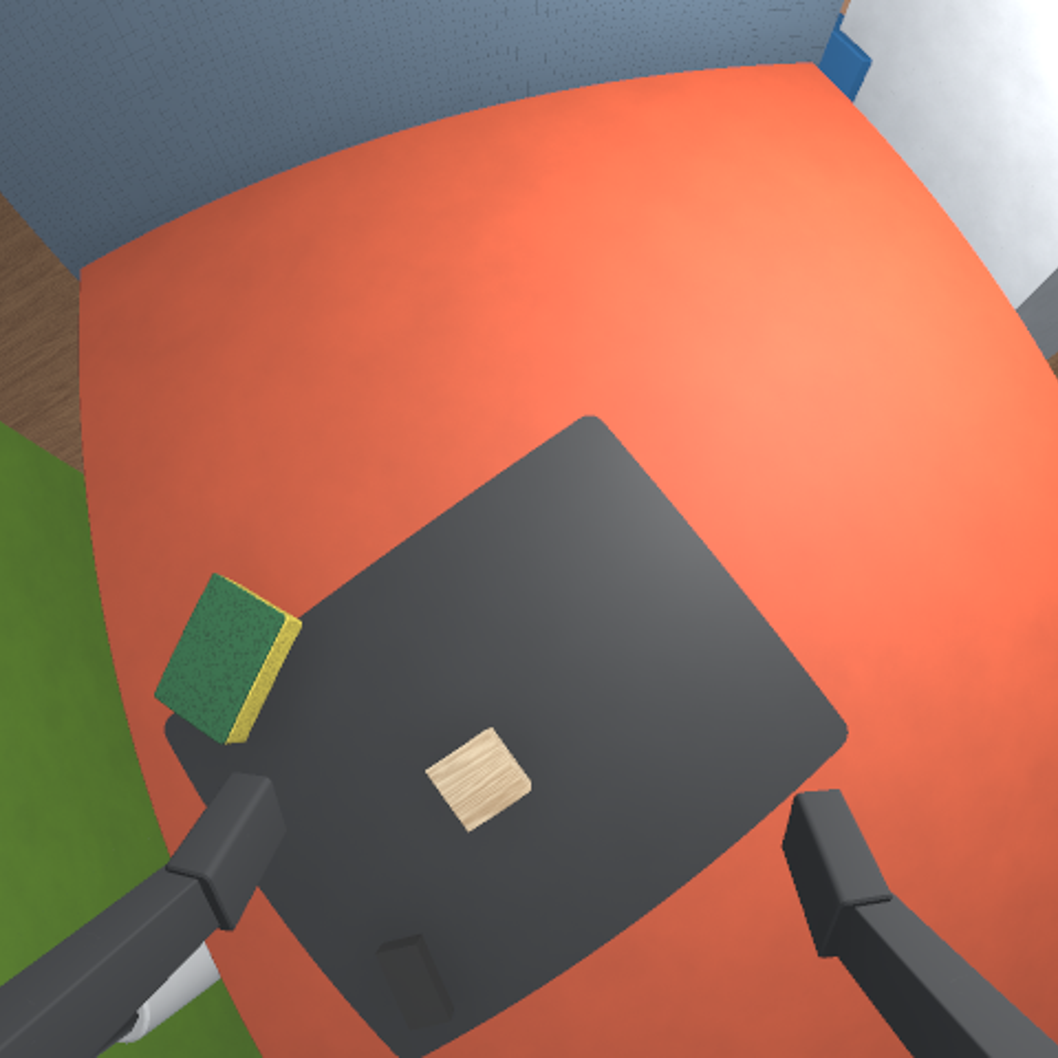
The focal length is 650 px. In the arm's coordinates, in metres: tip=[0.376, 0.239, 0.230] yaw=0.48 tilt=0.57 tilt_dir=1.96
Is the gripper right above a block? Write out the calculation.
Block: at (479, 779)
Going straight down, the gripper lands at: (536, 743)
Offset right in the image: about -0.033 m
Offset up in the image: about -0.020 m
Image right, in the arm's axes = (cos(yaw), sin(yaw)) = (cos(0.48), sin(0.48)) = (0.887, 0.462)
Image up, in the arm's axes = (-sin(yaw), cos(yaw)) = (-0.462, 0.887)
Move = offset right * image right + offset up * image up = -0.033 * (0.887, 0.462) + (-0.020) * (-0.462, 0.887) = (-0.020, -0.033) m
New position = tip + move = (0.376, 0.239) + (-0.020, -0.033) = (0.356, 0.206) m
Length of the move = sqrt((-0.020)^2 + (-0.033)^2) = 0.039 m
Lined up (within 0.02 m)? 0.039 >= 0.02, so no
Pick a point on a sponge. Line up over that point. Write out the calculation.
Sponge: at (228, 660)
Going straight down, the gripper lands at: (536, 743)
Offset right in the image: about -0.199 m
Offset up in the image: about 0.040 m
Image right, in the arm's axes = (cos(yaw), sin(yaw)) = (cos(0.48), sin(0.48)) = (0.887, 0.462)
Image up, in the arm's axes = (-sin(yaw), cos(yaw)) = (-0.462, 0.887)
Move = offset right * image right + offset up * image up = -0.199 * (0.887, 0.462) + 0.040 * (-0.462, 0.887) = (-0.195, -0.056) m
New position = tip + move = (0.376, 0.239) + (-0.195, -0.056) = (0.181, 0.183) m
Length of the move = sqrt((-0.195)^2 + (-0.056)^2) = 0.203 m
Already lined up (within 0.02 m)? 0.203 >= 0.02, so no
